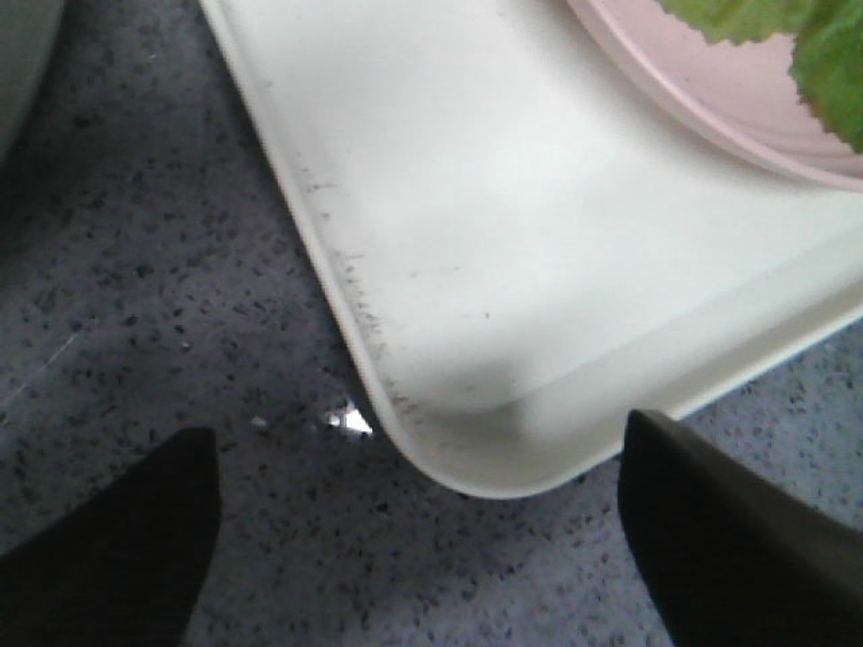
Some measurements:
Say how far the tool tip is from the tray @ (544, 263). Something like 7.2 cm.
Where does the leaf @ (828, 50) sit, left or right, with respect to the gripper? Going by the photo, right.
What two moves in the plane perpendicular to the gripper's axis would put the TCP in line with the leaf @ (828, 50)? You'd move 11.4 cm right and 6.7 cm up.
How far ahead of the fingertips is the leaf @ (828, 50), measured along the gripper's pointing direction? 9.2 cm ahead.
